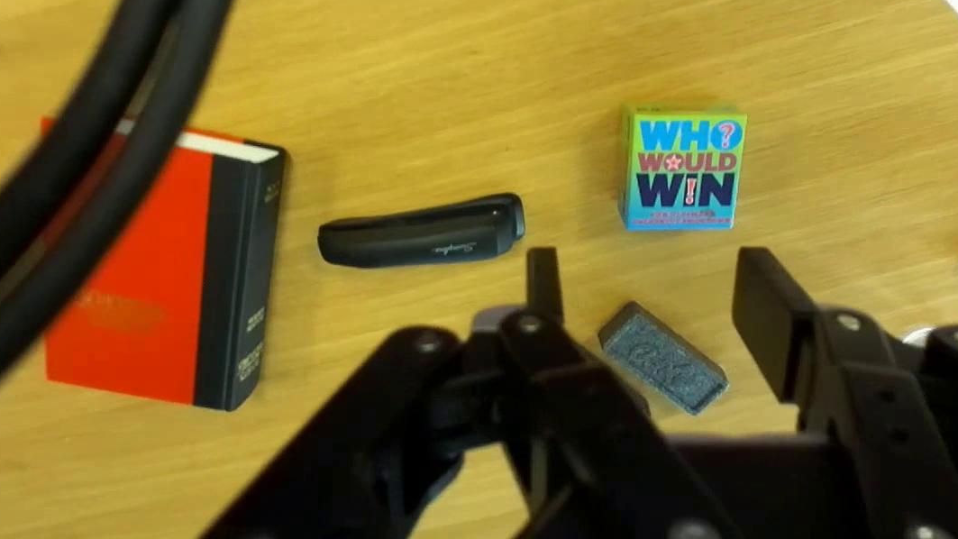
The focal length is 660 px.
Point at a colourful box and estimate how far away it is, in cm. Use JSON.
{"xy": [684, 169], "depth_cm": 51.4}
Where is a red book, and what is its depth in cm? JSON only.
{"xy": [138, 269], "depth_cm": 52.9}
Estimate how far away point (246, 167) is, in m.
0.50
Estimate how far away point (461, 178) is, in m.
0.57
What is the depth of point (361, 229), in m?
0.55
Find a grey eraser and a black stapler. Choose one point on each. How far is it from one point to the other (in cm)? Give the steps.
Grey eraser: at (664, 358), depth ~ 62.0 cm
Black stapler: at (422, 232), depth ~ 53.6 cm
Offset across the image ~ 24.6 cm
Depth offset = 62.0 - 53.6 = 8.4 cm
Straight-line distance = sqrt(offset across the image**2 + depth offset**2) = sqrt(24.6**2 + 8.4**2) = 26.0 cm
